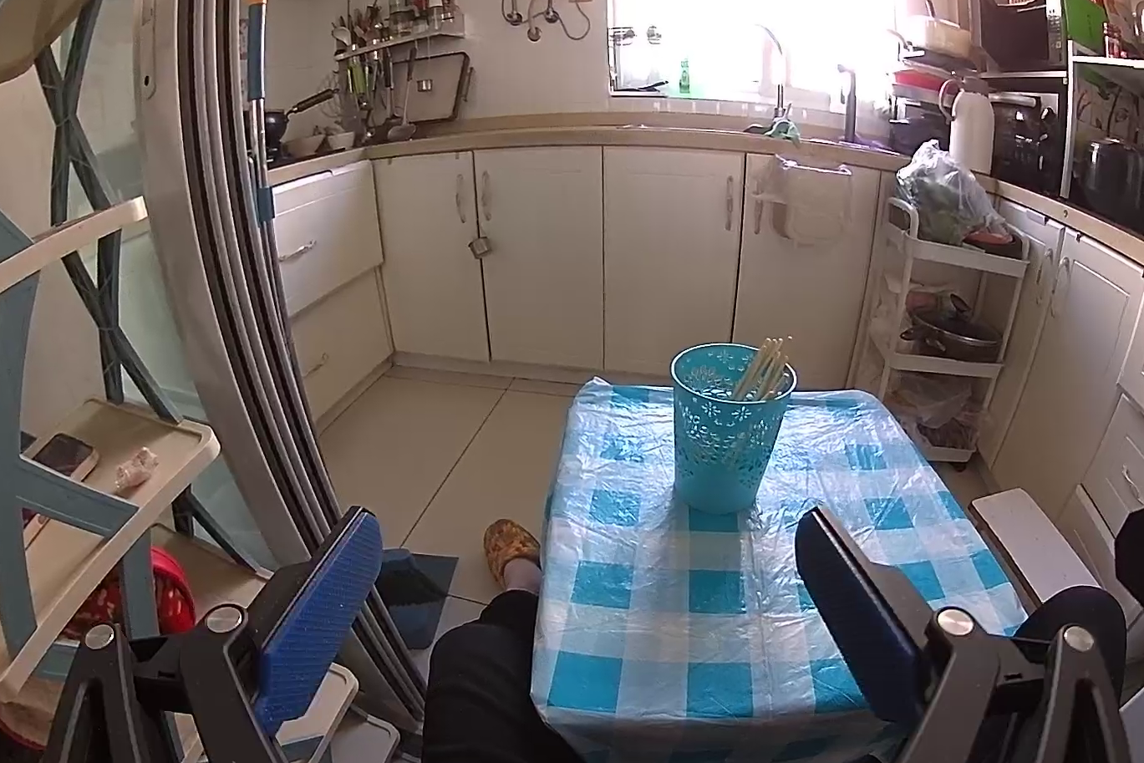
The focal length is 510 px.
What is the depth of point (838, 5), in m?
1.33
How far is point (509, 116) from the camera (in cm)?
172.7
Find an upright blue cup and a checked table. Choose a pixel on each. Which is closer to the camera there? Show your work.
Upright blue cup: pixel (725, 428), depth ≈ 48.2 cm
Checked table: pixel (673, 610), depth ≈ 43.3 cm
Depths: 43.3 < 48.2
Answer: checked table
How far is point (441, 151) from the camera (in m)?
1.32
